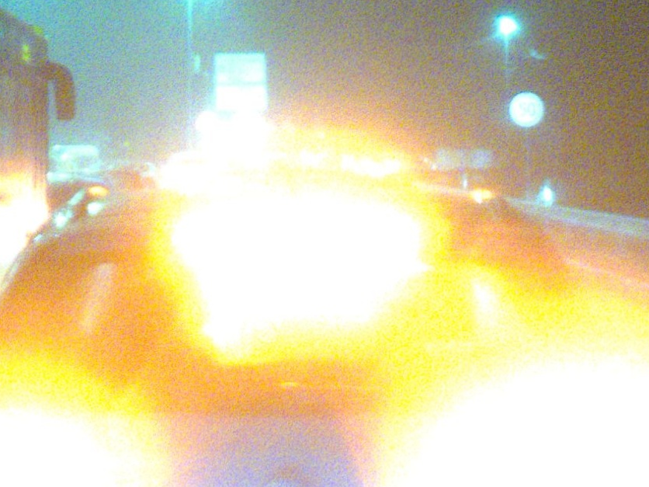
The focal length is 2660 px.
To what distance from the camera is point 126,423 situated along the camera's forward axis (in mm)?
5262

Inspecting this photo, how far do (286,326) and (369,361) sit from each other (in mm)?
339

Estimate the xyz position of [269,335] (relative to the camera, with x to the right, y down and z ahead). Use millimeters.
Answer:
(-108, 181, 5229)

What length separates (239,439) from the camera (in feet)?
16.9

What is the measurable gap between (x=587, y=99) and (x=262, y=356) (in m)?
56.9

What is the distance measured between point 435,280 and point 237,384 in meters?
0.57

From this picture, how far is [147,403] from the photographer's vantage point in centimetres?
519

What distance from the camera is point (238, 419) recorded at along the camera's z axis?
511cm

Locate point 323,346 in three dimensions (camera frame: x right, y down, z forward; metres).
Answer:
(0.00, 0.20, 5.22)

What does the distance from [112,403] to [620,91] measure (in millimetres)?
56861

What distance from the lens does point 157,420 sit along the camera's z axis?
5214 mm

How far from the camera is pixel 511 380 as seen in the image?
17.5 ft

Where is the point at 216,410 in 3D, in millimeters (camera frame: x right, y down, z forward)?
(-212, 323, 5202)

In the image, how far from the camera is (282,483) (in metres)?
5.13

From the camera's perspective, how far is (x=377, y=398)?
5.13 m

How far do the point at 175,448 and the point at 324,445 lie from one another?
0.96 ft

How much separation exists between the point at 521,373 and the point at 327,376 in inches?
22.7

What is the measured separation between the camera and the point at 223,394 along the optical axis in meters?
5.17
